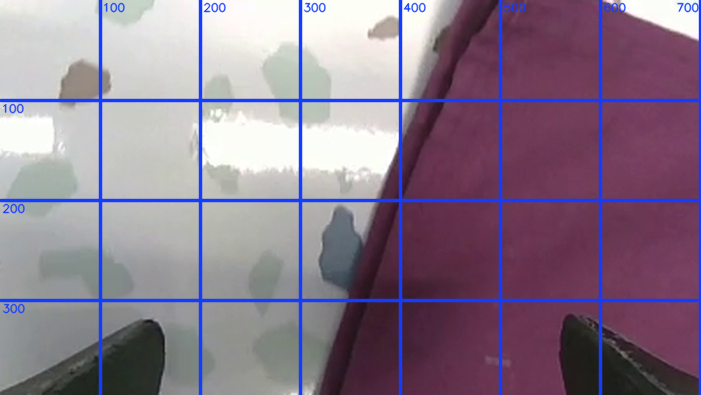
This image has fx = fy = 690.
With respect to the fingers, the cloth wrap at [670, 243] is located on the right.
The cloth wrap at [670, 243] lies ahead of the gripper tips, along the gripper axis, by two inches.
